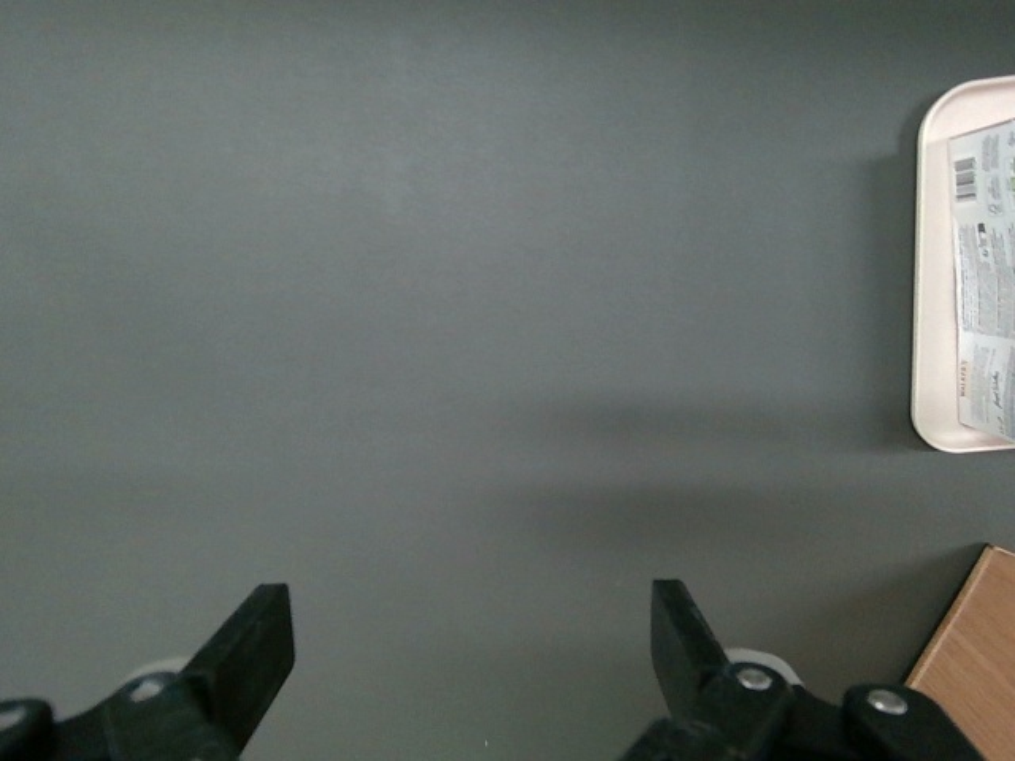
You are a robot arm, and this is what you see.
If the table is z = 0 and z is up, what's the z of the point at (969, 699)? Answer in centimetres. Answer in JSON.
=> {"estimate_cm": 5.7}
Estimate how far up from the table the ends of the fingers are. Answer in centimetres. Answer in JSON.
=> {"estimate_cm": 32.1}
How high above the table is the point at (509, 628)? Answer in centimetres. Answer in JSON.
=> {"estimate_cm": 0.0}
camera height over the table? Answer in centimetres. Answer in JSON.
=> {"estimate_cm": 47.1}
